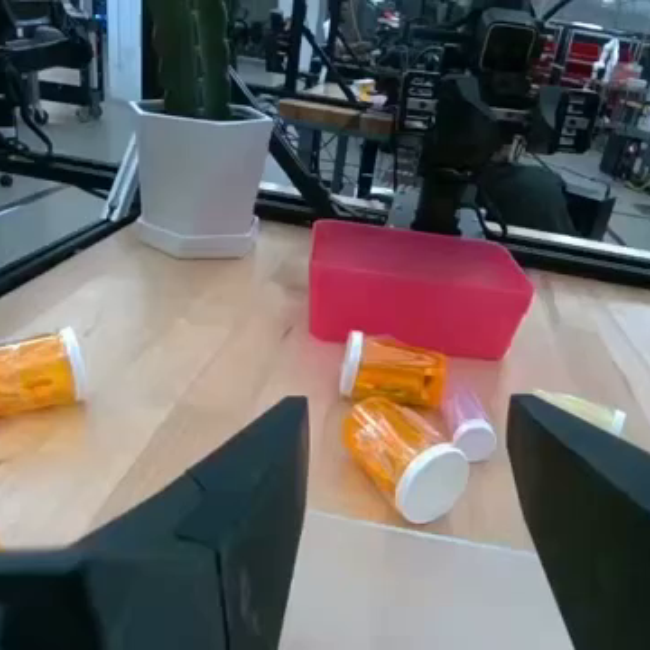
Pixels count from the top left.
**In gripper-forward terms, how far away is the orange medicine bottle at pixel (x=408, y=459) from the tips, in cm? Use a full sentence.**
For the fingertips to be even with the orange medicine bottle at pixel (x=408, y=459), the arm must advance 15.9 cm.

